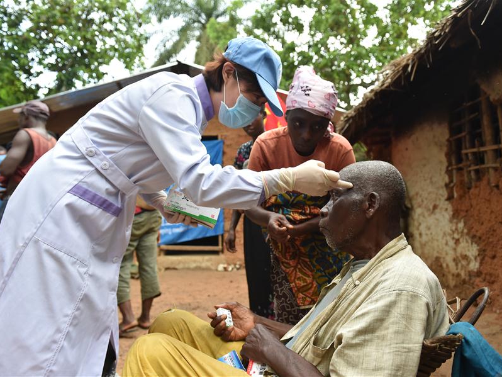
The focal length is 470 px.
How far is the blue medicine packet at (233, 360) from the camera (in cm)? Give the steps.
Endpoints: (217, 358), (246, 371)
Real size: about 13.5 cm
Size in pixels = sqrt((246 - 217)^2 + (371 - 358)^2) = 32 px
Depth = focal length * real size / size in pixels = 470 * 13.5 / 32 = 198.3 cm
